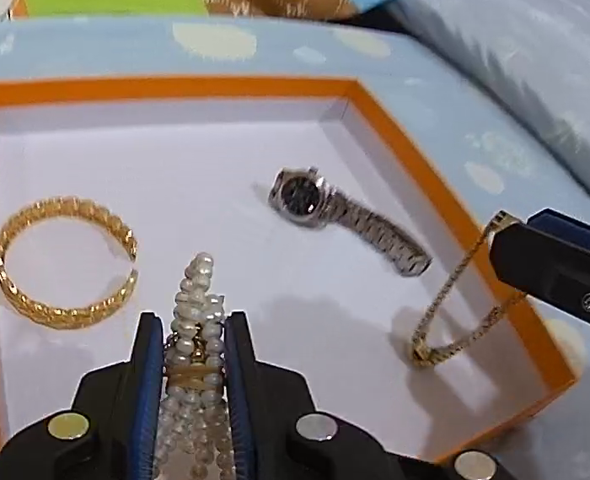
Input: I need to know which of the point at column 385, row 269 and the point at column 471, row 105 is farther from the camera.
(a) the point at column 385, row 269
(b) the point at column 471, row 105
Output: b
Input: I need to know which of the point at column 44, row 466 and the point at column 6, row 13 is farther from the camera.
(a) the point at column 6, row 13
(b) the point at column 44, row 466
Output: a
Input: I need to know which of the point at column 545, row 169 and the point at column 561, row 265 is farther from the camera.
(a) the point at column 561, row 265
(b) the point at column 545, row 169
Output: b
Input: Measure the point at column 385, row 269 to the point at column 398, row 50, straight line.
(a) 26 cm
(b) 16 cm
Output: a
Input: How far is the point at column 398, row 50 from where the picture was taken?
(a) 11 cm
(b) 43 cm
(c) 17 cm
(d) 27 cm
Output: b
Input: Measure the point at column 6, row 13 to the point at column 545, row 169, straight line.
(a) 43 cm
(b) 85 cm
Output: a
